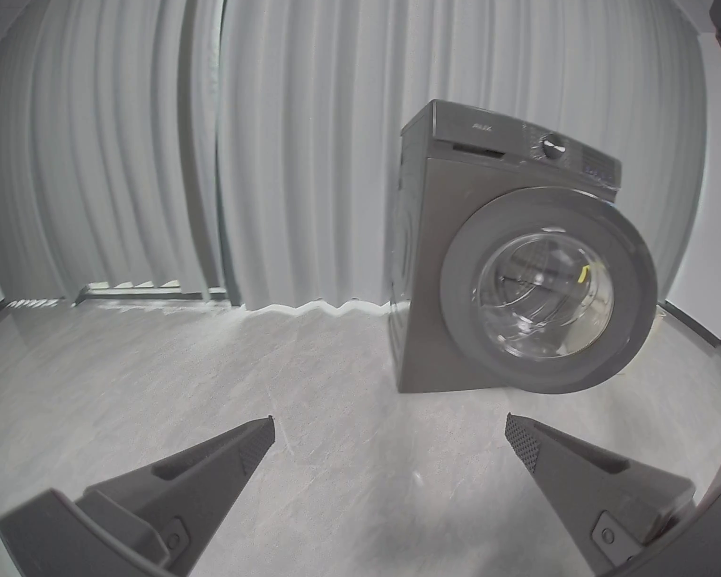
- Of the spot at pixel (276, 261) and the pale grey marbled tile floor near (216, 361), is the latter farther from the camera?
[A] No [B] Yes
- A
